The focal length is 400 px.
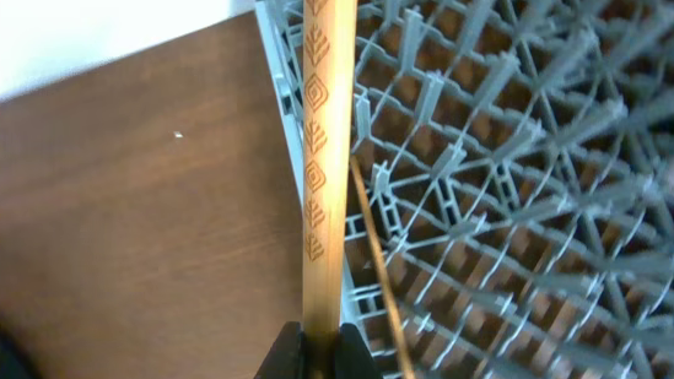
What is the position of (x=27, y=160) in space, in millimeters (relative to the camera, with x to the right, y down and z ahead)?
(-336, -32, 408)

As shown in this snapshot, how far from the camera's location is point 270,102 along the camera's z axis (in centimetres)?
39.7

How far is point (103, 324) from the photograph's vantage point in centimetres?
36.8

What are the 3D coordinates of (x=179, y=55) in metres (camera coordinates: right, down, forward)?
(-0.168, -0.143, 0.416)

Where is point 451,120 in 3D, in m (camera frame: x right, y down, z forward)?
(0.103, -0.063, 0.372)

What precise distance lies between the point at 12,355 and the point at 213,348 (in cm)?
20.6

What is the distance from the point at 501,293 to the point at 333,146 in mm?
310

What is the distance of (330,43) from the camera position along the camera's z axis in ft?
0.211

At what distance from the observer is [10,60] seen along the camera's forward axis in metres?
0.376

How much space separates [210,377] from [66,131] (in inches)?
11.76

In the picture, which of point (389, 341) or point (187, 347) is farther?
point (187, 347)

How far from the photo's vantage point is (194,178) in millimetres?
388

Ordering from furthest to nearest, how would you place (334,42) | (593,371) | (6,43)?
(6,43), (593,371), (334,42)

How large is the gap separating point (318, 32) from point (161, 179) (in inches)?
14.58

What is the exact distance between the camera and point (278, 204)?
0.376 meters

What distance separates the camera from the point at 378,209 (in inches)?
13.80

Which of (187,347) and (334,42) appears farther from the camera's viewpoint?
(187,347)

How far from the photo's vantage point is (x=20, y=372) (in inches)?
14.20

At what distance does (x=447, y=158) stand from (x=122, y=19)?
1.074 feet

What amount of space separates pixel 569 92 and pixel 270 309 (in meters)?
0.327

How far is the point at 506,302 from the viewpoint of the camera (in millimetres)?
325

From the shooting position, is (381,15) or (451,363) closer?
(451,363)

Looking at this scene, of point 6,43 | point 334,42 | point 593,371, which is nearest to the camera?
point 334,42
